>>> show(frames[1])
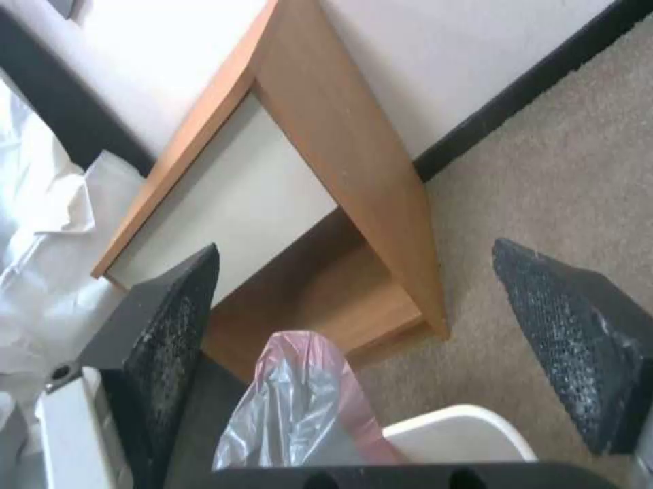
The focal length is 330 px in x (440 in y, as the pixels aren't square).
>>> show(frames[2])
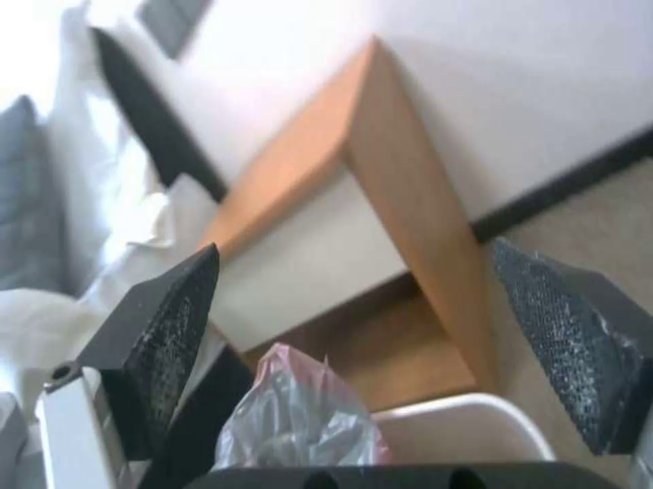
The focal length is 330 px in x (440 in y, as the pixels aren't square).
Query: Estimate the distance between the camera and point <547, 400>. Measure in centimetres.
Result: 52
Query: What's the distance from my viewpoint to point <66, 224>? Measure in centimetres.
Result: 67
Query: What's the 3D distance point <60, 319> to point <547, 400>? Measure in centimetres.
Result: 72
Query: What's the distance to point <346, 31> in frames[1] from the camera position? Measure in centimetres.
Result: 63
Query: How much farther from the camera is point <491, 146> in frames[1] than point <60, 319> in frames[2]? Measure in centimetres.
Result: 26
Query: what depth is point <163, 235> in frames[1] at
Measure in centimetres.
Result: 47
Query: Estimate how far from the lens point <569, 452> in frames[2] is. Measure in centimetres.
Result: 46
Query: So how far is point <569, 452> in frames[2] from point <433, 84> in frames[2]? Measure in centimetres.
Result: 51
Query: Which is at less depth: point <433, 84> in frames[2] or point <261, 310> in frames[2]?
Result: point <261, 310> in frames[2]
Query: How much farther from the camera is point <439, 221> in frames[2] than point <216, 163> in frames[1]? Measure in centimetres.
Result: 18
